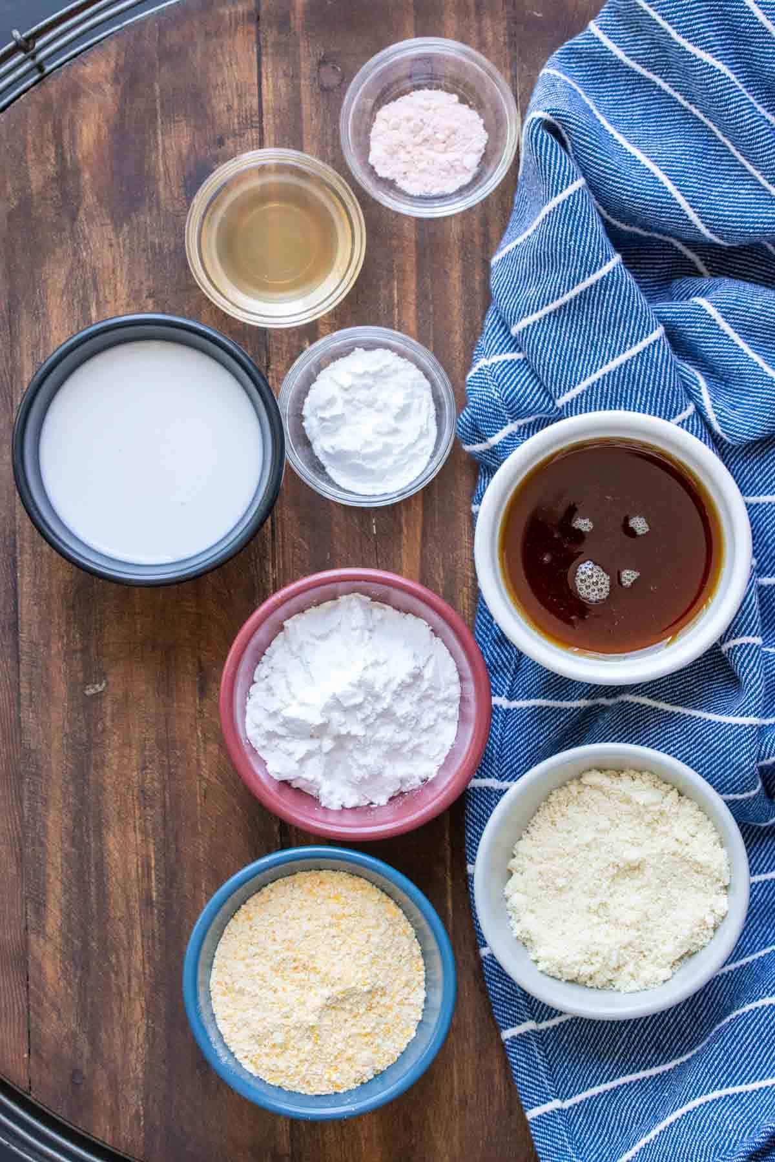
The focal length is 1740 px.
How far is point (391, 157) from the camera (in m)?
0.75
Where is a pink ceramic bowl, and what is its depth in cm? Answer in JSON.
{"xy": [400, 804], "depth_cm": 71.4}
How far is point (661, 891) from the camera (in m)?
0.71
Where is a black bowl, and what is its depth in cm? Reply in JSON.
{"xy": [66, 368], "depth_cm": 72.3}
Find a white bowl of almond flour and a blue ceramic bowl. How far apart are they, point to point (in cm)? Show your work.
White bowl of almond flour: at (611, 882), depth ≈ 71.0 cm
Blue ceramic bowl: at (433, 984), depth ≈ 71.0 cm
Gap across the image ≈ 8.4 cm
Depth gap = 71.0 - 71.0 = 0.0 cm
Distance = √(gap across the image² + depth gap²) = √(8.4² + 0.0²) = 8.4 cm
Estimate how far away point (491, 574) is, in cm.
70.3
